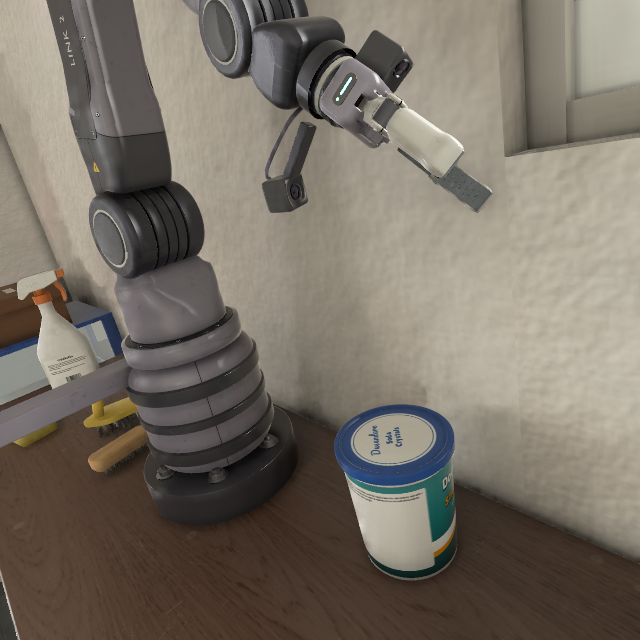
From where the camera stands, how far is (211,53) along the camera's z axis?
0.32m

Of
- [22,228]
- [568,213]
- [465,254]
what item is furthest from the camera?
[22,228]

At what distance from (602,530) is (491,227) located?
11.51 inches

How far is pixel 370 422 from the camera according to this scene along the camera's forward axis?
444mm

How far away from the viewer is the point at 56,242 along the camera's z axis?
4.929ft

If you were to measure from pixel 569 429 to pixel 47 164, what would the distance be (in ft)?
4.56

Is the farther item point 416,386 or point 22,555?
point 22,555

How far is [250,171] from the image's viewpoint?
0.58m

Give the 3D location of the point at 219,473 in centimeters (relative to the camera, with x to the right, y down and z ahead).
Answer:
(-12.0, 18.3, 53.5)

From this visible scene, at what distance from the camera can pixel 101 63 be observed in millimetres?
417

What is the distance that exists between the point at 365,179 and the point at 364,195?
1.6 centimetres

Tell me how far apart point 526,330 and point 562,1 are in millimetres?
244

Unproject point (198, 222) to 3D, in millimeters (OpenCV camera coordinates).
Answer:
(-139, -111, 512)

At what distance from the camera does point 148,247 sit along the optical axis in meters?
0.47

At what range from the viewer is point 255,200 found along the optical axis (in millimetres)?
601

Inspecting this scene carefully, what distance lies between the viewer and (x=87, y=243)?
4.084ft

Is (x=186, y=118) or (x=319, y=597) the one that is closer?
(x=319, y=597)

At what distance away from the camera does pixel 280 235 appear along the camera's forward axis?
1.936ft

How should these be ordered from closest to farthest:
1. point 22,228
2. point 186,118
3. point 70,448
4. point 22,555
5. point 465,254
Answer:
1. point 465,254
2. point 22,555
3. point 186,118
4. point 70,448
5. point 22,228

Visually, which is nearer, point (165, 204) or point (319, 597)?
point (319, 597)

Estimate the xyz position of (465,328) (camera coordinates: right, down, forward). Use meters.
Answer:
(0.140, 0.008, 0.432)

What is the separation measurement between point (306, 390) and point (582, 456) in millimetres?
389

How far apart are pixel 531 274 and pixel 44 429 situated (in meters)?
0.86
